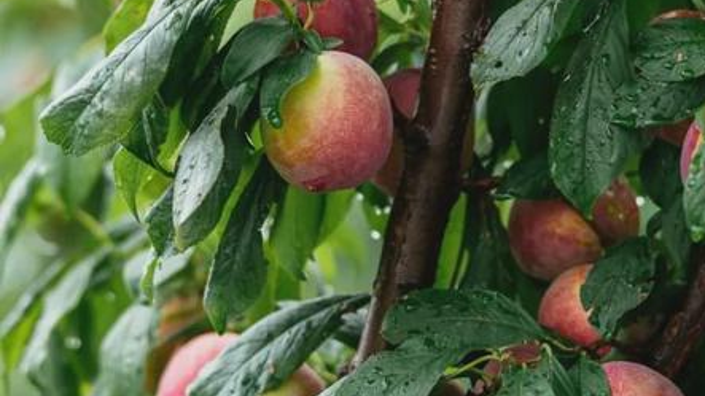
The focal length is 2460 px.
Identify whichever of point (169, 105) and point (129, 355) lies farther from the camera.

Point (129, 355)

Judge whether the peach at pixel (331, 126) lies more than 700 millimetres away from the camera. Reply YES or NO.

YES

what depth is point (441, 360) at

990 millimetres

